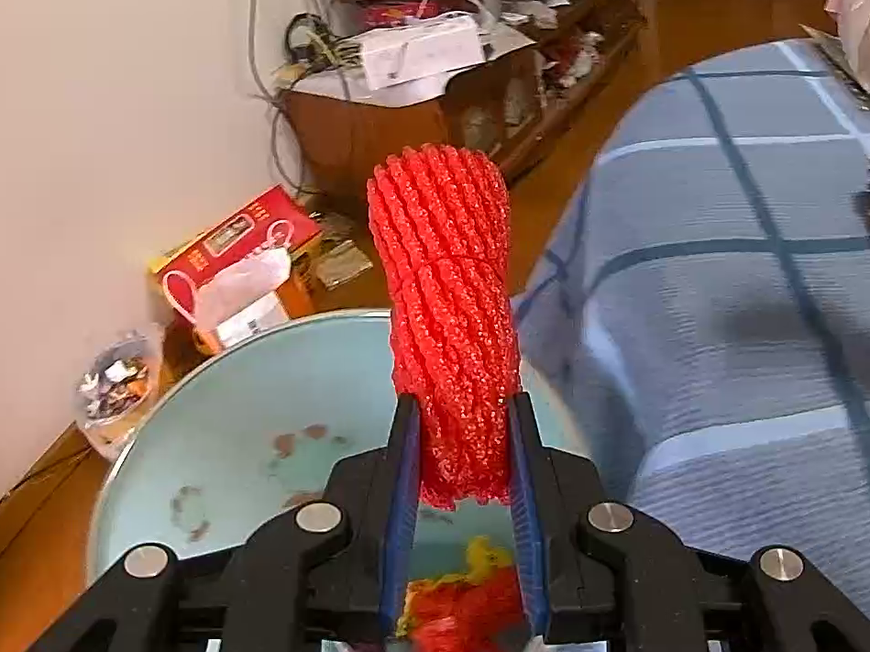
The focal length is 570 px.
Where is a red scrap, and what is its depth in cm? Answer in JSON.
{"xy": [438, 201], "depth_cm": 15.8}
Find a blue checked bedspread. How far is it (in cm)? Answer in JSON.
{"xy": [759, 379], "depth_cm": 18.8}
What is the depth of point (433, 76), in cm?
108.6
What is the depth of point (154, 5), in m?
0.997
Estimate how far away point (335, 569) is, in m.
0.070
